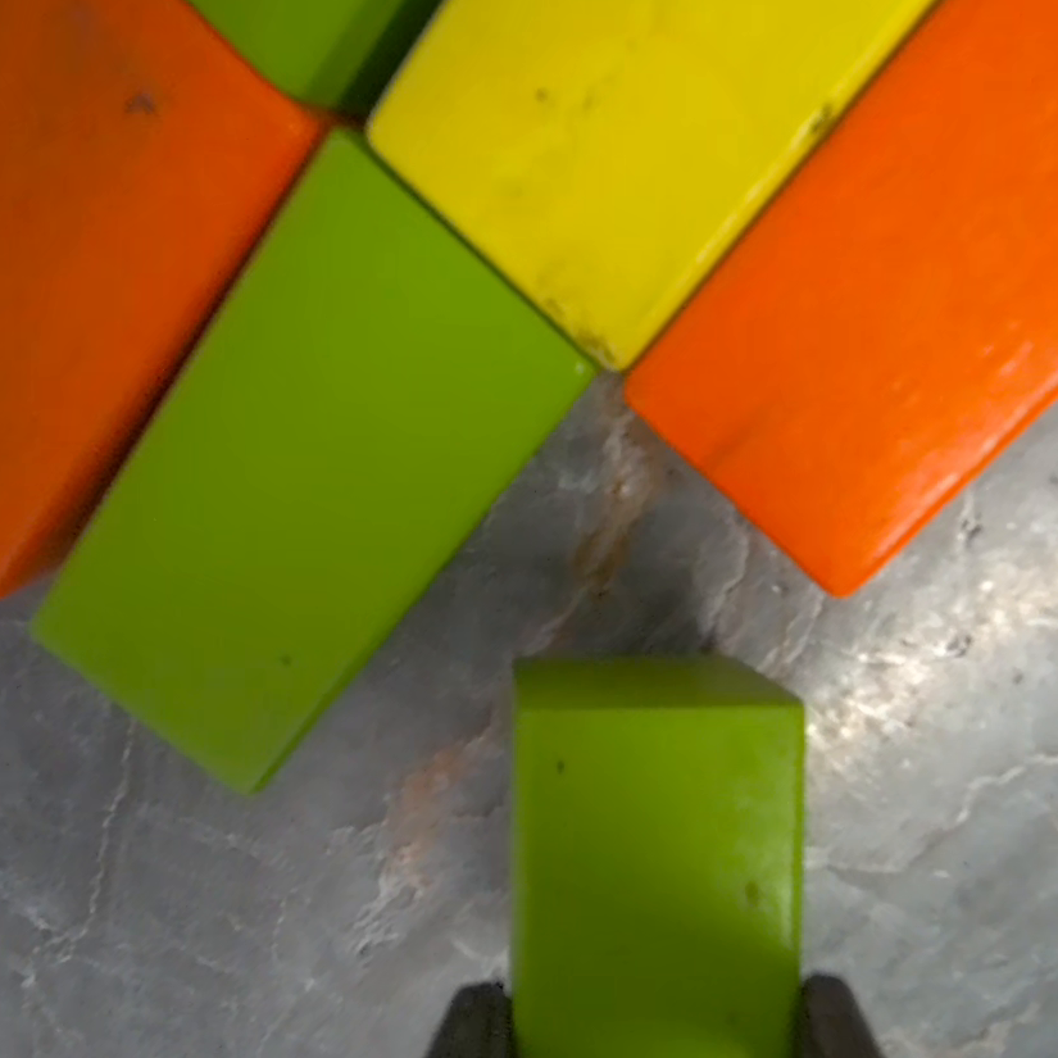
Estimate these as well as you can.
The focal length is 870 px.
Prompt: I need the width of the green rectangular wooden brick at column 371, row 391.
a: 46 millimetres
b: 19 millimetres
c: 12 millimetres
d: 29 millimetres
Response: d: 29 millimetres

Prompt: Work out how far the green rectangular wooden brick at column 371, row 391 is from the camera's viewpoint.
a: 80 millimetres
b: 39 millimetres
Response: a: 80 millimetres

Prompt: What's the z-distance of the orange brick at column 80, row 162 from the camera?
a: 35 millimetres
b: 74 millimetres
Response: b: 74 millimetres

